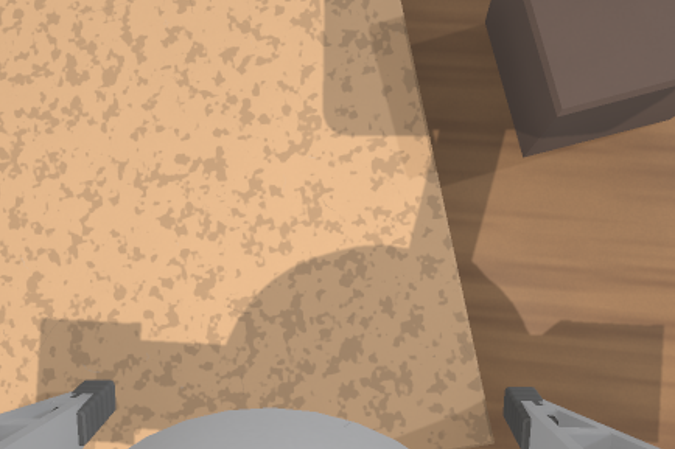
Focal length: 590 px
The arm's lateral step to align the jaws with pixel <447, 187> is 39 mm to the right.
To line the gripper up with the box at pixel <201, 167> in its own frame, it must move 58 mm up.
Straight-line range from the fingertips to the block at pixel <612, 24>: 115 mm.
